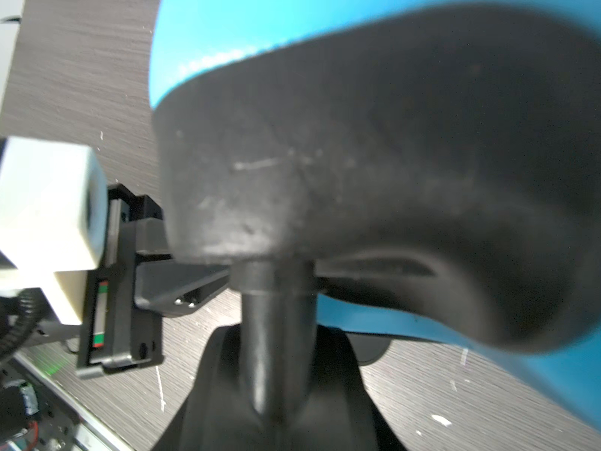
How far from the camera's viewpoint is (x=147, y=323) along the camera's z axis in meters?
0.13

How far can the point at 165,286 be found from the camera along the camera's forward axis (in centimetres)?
12.9

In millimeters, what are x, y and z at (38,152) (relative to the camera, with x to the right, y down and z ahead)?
(-78, -21, 69)

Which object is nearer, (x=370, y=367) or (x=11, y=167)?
(x=11, y=167)

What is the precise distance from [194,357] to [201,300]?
191 millimetres

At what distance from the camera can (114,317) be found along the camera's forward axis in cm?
12.2

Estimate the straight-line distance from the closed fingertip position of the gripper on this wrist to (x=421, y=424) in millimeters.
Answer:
211

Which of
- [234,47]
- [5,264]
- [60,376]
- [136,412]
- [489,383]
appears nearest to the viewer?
[234,47]

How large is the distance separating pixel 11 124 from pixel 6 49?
0.14 m

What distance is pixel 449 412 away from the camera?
0.740 ft

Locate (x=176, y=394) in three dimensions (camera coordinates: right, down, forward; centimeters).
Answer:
(-15.0, 19.0, 29.3)

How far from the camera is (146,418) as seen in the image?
1.000 feet

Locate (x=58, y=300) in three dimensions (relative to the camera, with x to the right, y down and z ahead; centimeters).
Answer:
(-10.4, 3.0, 10.0)

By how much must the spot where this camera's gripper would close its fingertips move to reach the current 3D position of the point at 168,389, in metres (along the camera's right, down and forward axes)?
(-0.153, 0.137, 0.203)

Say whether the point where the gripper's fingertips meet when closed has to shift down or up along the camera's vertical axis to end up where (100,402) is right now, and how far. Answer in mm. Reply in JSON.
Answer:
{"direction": "down", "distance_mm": 177}

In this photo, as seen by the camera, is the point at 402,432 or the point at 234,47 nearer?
the point at 234,47

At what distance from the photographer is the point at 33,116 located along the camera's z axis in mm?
384

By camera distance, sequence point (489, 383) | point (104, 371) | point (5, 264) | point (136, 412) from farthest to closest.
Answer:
point (136, 412) → point (489, 383) → point (104, 371) → point (5, 264)

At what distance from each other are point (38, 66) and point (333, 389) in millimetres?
615

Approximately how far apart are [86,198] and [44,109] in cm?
48.8

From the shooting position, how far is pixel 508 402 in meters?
0.22

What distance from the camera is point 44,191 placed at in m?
0.07

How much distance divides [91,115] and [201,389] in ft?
1.47

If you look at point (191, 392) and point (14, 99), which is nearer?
point (191, 392)

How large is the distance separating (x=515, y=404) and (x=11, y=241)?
1.046ft

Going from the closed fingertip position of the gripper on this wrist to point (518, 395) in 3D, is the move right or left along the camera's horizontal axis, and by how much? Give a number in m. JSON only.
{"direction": "right", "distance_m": 0.180}

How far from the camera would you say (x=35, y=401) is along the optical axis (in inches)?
13.22
